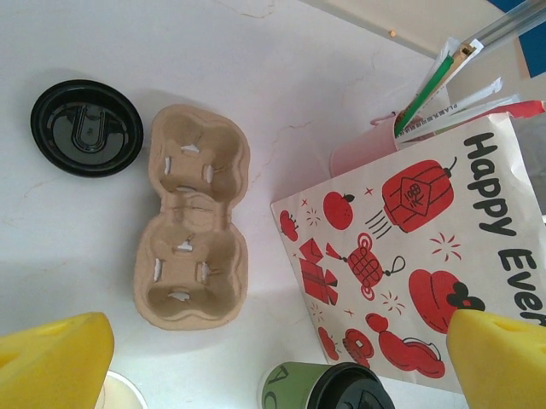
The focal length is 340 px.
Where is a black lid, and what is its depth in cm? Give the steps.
Location: (86, 127)
Edge pixels: (65, 170), (108, 86)
Size in the image = sqrt((108 - 65)^2 + (170 - 86)^2) = 94 px
Real size ≈ 8.9 cm
Depth = focal length * real size / size in the image = 340 * 8.9 / 94 = 32.2 cm
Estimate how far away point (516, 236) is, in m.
0.20
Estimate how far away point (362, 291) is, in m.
0.32
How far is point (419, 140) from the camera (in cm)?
45.3
